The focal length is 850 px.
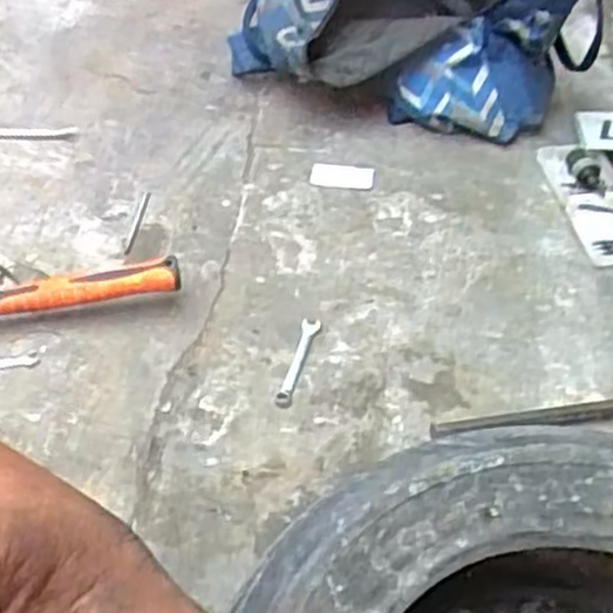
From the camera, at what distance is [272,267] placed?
1.045 m

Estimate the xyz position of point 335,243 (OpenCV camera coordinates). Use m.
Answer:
(0.037, -0.081, 1.087)

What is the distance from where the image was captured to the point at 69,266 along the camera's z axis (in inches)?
39.86

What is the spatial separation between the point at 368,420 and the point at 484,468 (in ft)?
0.857

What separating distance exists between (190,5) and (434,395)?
93.6 cm

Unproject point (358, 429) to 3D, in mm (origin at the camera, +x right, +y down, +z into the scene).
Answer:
(53, 126, 882)

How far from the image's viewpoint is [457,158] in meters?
1.242

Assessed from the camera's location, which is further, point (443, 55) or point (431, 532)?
point (443, 55)

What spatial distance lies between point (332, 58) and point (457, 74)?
0.188 meters

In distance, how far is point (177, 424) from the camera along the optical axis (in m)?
0.868

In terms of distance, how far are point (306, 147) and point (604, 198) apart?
42.1cm

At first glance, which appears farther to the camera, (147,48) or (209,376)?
(147,48)

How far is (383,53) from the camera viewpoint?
1242 mm

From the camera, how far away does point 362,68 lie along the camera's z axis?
1249 mm

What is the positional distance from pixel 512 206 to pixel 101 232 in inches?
21.88

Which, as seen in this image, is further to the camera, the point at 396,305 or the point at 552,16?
the point at 552,16

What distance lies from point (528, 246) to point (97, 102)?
0.662 meters

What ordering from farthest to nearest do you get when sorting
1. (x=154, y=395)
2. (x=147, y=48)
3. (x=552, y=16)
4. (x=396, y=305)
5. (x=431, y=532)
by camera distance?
(x=147, y=48), (x=552, y=16), (x=396, y=305), (x=154, y=395), (x=431, y=532)

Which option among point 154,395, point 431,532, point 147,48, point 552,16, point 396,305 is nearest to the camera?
point 431,532

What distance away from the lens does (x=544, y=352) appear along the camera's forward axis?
0.981m

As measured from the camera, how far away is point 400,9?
1293 mm

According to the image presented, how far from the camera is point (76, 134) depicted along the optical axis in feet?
3.874

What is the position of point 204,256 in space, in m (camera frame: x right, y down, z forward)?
(-0.127, -0.063, 1.050)
